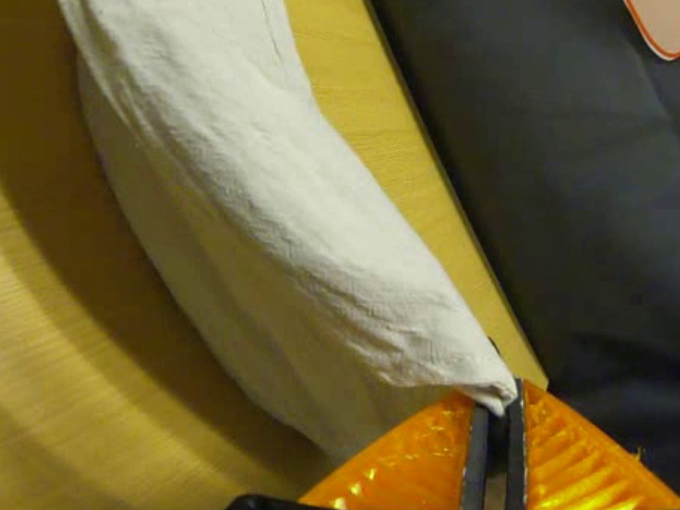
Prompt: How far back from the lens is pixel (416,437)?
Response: 11.4 cm

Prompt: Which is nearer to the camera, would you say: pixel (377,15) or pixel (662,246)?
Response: pixel (662,246)

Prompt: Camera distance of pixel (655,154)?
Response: 47.2 cm

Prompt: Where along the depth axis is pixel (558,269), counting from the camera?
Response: 60.6 cm

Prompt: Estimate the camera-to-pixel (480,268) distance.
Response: 67.4 cm

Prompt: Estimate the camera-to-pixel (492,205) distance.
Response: 64.5 cm

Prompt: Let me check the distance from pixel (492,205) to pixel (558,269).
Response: 14.0 cm

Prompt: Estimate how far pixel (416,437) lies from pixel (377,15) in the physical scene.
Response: 75.4 cm

